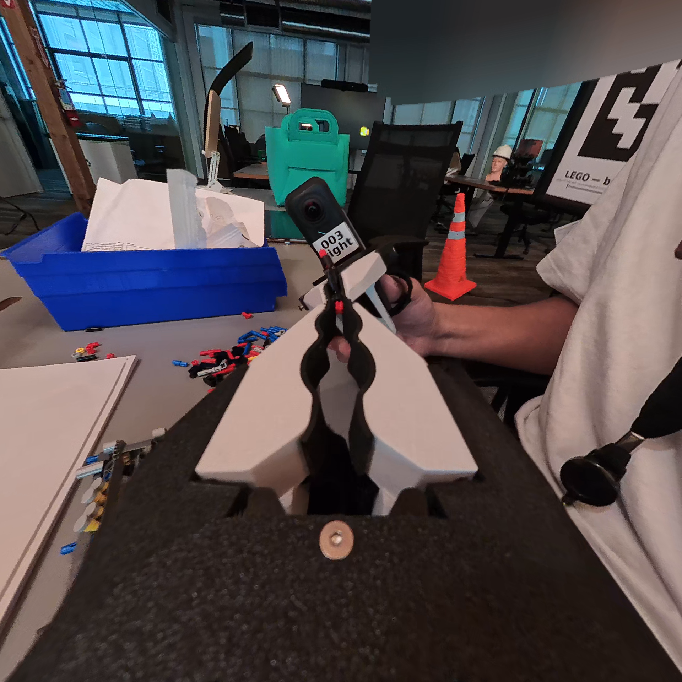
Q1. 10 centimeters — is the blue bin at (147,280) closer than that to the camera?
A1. no

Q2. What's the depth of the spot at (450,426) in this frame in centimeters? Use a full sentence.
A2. The camera depth at the spot at (450,426) is 7.5 centimeters.

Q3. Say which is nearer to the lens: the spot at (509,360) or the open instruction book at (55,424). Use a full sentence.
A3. Of the spot at (509,360) and the open instruction book at (55,424), the one in front from the camera's view is the open instruction book at (55,424).

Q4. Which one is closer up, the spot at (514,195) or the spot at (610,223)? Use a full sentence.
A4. For the spot at (514,195) versus the spot at (610,223), closer to the camera is the spot at (610,223).

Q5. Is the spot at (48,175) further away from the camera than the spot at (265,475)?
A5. yes

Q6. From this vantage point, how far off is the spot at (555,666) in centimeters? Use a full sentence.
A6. Along the camera's viewing axis, the spot at (555,666) is 3.8 centimeters out.

